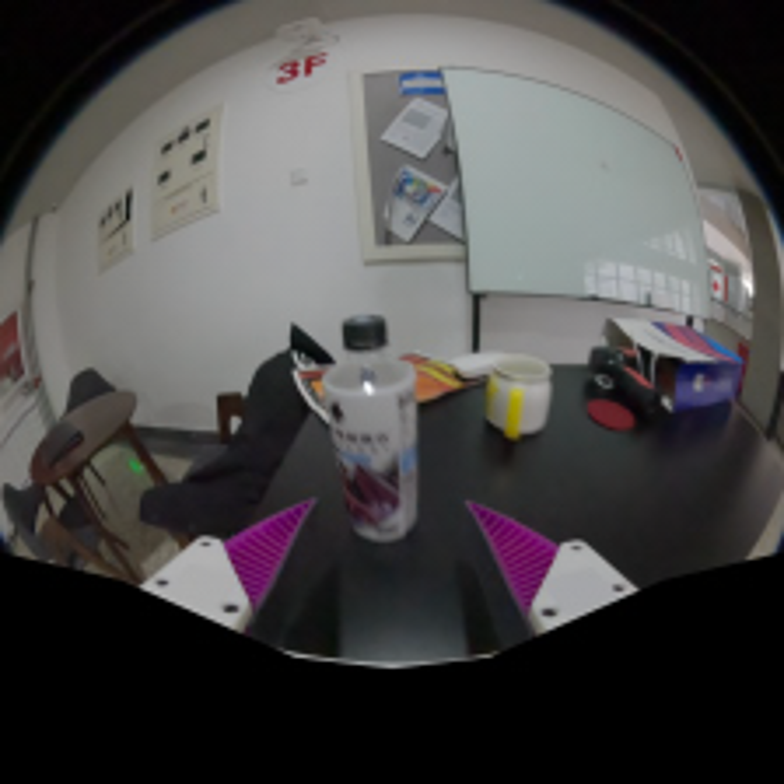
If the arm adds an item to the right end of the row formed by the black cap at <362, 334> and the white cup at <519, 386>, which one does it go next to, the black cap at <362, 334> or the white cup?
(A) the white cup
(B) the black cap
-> A
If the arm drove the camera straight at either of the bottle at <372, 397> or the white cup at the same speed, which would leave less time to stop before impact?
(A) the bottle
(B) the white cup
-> A
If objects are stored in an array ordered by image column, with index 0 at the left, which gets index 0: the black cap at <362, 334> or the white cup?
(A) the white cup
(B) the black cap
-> B
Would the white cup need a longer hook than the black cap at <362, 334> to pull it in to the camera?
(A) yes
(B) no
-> A
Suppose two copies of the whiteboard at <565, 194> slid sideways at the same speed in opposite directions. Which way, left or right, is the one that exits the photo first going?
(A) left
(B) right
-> B
